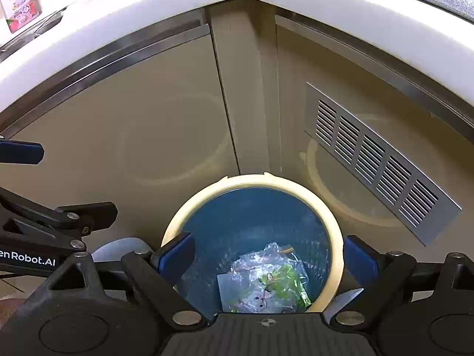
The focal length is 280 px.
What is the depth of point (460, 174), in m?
0.198
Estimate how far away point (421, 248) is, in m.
0.282
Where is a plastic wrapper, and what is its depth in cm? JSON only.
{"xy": [266, 281], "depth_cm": 58.5}
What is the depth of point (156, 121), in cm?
36.5
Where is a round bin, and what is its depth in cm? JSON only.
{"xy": [234, 218], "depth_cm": 55.3}
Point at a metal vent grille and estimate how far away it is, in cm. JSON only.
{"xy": [420, 205], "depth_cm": 25.7}
